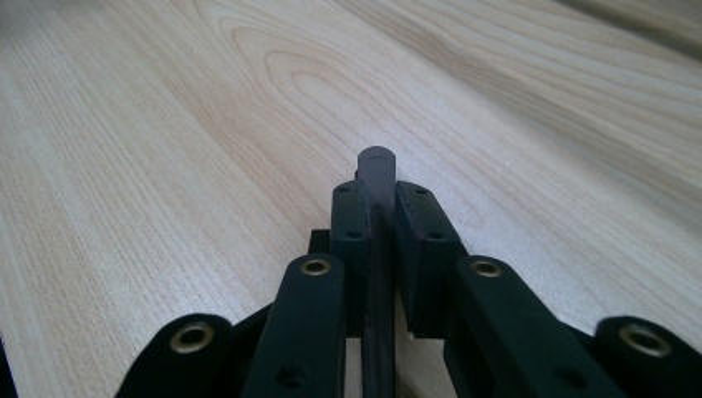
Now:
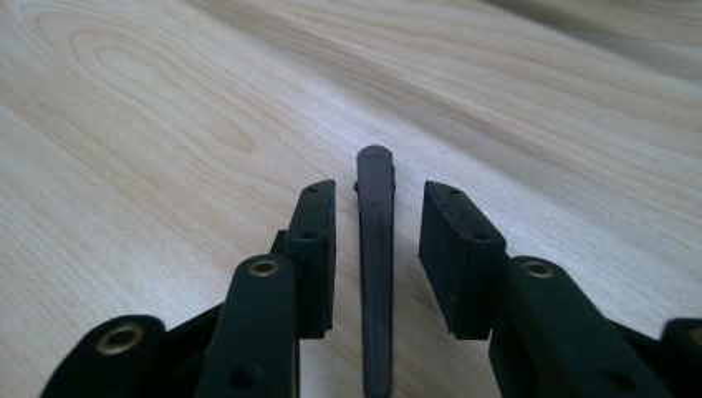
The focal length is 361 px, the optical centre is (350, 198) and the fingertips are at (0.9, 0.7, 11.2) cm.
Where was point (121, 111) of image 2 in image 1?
[315, 145]
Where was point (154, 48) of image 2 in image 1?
[357, 82]
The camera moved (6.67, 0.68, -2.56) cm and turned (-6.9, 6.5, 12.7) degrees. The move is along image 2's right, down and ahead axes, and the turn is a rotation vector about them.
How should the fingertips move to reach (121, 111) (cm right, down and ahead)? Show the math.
In image 1: (315, 145)
Lens distortion: small
Corrected for the turn = (315, 145) rotated by (6.9, -6.5, -12.7) degrees = (256, 113)
Disparity in x = 256 − 121 = 135 px
Pixels from centre = 256 − 350 = -94 px
Depth = (focal length × move right − pixels from centre × move ahead) / disparity = (361 × 6.67 − (-94) × (-2.56)) / 135 = (2407.87 − 240.64) / 135 = 2167.23 / 135 = 16.1 cm
Right of the camera = (x − centre x) × depth / focal length = (121 − 350) × 16.1 / 361 = -10.2 cm
Down from the camera = (y − centre y) × depth / focal length = (111 − 198) × 16.1 / 361 = -3.9 cm
From the fingertips = (right, down, depth) − fingertips = (-10.2, -3.9, 16.1) − (0.9, 0.7, 11.2) = (-11.1, -4.6, 4.9) cm
Between the fingers? no
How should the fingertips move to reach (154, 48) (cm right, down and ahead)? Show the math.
In image 1: (357, 82)
Lens distortion: small
Corrected for the turn = (357, 82) rotated by (6.9, -6.5, -12.7) degrees = (283, 37)
Disparity in x = 283 − 154 = 129 px
Pixels from centre = 283 − 350 = -67 px
Depth = (focal length × move right − pixels from centre × move ahead) / disparity = (361 × 6.67 − (-67) × (-2.56)) / 129 = (2407.87 − 171.52) / 129 = 2236.35 / 129 = 17.3 cm
Right of the camera = (x − centre x) × depth / focal length = (154 − 350) × 17.3 / 361 = -9.4 cm
Down from the camera = (y − centre y) × depth / focal length = (48 − 198) × 17.3 / 361 = -7.2 cm
From the fingertips = (right, down, depth) − fingertips = (-9.4, -7.2, 17.3) − (0.9, 0.7, 11.2) = (-10.3, -7.9, 6.1) cm
Between the fingers? no
